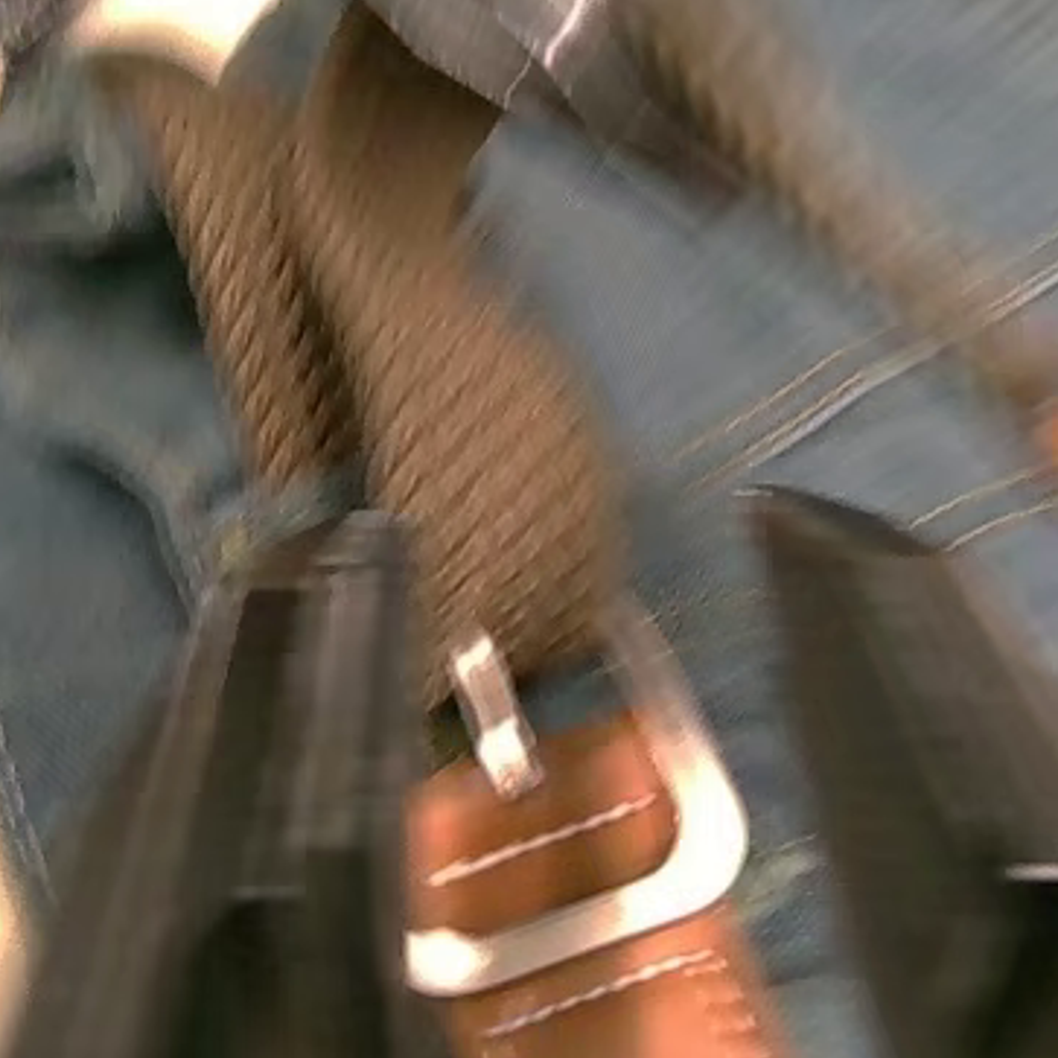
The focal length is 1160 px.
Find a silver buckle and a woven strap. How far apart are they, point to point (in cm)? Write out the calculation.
Silver buckle: at (450, 963), depth ≈ 12.8 cm
Woven strap: at (359, 342), depth ≈ 13.6 cm
Gap in the image plane ≈ 7.1 cm
Depth gap = 13.6 - 12.8 = 0.8 cm
Total distance = √(gap in the image plane² + depth gap²) = √(7.1² + 0.8²) = 7.1 cm
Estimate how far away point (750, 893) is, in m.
0.141
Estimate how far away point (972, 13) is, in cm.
27.4
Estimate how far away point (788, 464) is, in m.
0.195
